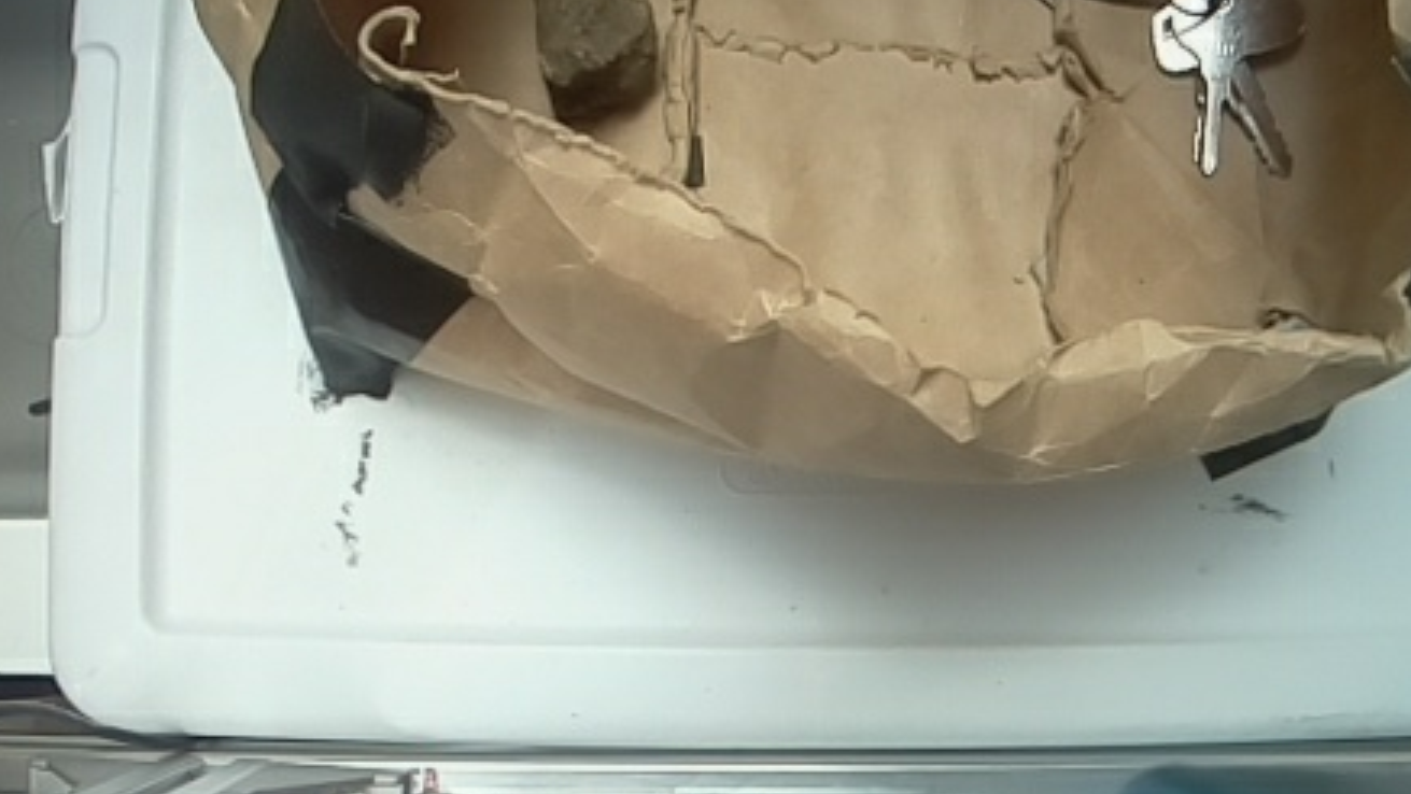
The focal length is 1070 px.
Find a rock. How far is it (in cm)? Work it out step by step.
Position in the image: (598, 43)
Edges: (540, 55), (656, 29)
Size in pixels = √((656 − 540)² + (55 − 29)²) = 119 px
True size ≈ 3.0 cm
Distance = focal length × true size ÷ size in pixels = 1070 × 3.0 ÷ 119 = 27.0 cm
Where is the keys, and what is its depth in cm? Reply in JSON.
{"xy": [1212, 40], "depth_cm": 27.9}
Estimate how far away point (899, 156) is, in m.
0.287
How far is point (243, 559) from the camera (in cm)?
28.6
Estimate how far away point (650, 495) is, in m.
0.283
